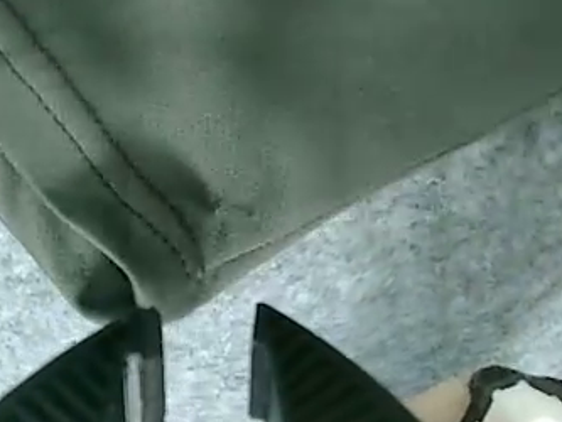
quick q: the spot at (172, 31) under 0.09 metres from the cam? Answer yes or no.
No.

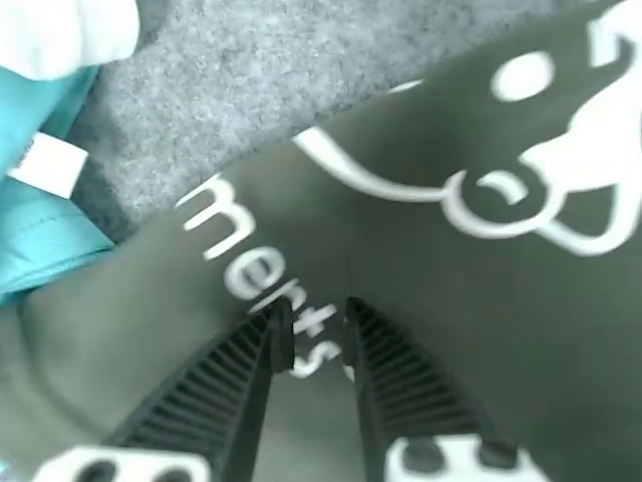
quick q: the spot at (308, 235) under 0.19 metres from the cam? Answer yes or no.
Yes.

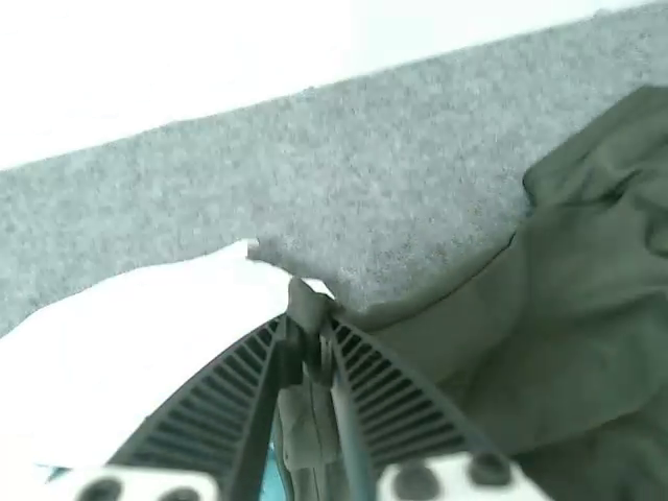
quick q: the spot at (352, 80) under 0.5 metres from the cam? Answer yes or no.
Yes.

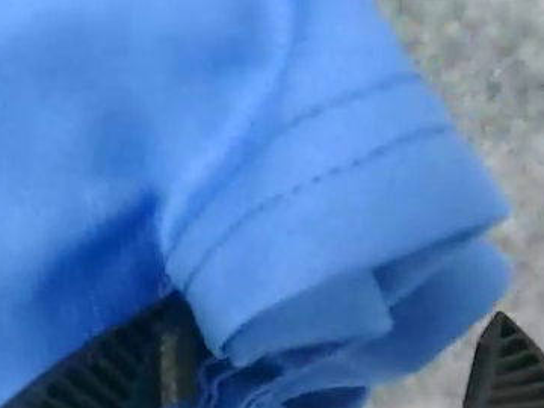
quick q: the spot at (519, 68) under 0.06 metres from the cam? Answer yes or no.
No.

